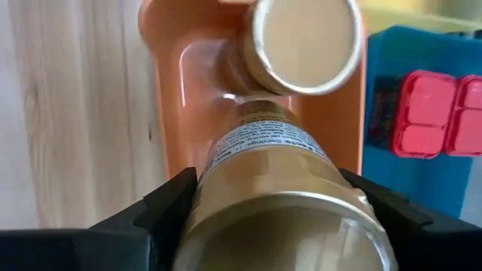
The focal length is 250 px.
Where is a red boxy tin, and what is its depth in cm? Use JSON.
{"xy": [412, 101], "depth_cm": 18.5}
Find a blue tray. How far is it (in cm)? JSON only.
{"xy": [407, 49], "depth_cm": 21.0}
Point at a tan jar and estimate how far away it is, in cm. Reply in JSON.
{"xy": [282, 217], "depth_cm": 6.0}
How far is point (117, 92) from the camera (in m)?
0.208
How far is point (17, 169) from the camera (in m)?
0.198
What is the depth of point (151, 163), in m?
0.225
